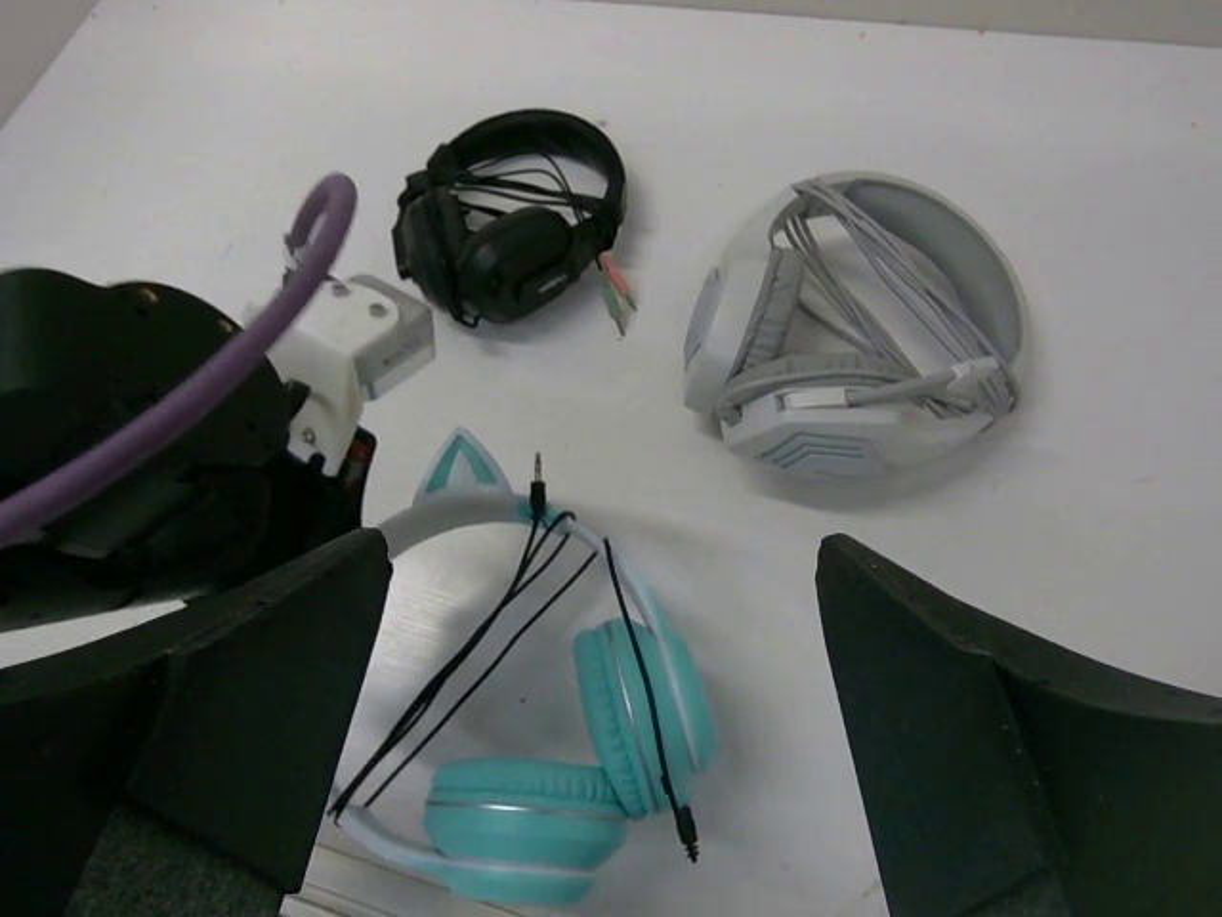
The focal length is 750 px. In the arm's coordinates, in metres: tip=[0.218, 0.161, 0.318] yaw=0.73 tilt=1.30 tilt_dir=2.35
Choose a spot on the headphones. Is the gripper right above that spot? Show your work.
Headphones: at (499, 272)
Spot straight below the gripper: (689, 686)
Offset right in the image: about -0.120 m
Offset up in the image: about 0.267 m
Image right, in the arm's axes = (cos(yaw), sin(yaw)) = (cos(0.73), sin(0.73)) = (0.745, 0.667)
Image up, in the arm's axes = (-sin(yaw), cos(yaw)) = (-0.667, 0.745)
Move = offset right * image right + offset up * image up = -0.120 * (0.745, 0.667) + 0.267 * (-0.667, 0.745) = (-0.267, 0.119) m
Target = tip + move = (0.218, 0.161) + (-0.267, 0.119) = (-0.049, 0.280) m
Distance to move = sqrt((-0.267)^2 + 0.119^2) = 0.292 m
Lined up (within 0.02 m)? 0.292 >= 0.02, so no
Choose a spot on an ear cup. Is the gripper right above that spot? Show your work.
Ear cup: at (617, 717)
Spot straight below the gripper: (689, 686)
Offset right in the image: about -0.032 m
Offset up in the image: about -0.013 m
Image right, in the arm's axes = (cos(yaw), sin(yaw)) = (cos(0.73), sin(0.73)) = (0.745, 0.667)
Image up, in the arm's axes = (-sin(yaw), cos(yaw)) = (-0.667, 0.745)
Move = offset right * image right + offset up * image up = -0.032 * (0.745, 0.667) + (-0.013) * (-0.667, 0.745) = (-0.015, -0.031) m
Target = tip + move = (0.218, 0.161) + (-0.015, -0.031) = (0.203, 0.130) m
Distance to move = sqrt((-0.015)^2 + (-0.031)^2) = 0.034 m
Lined up (within 0.02 m)? 0.034 >= 0.02, so no
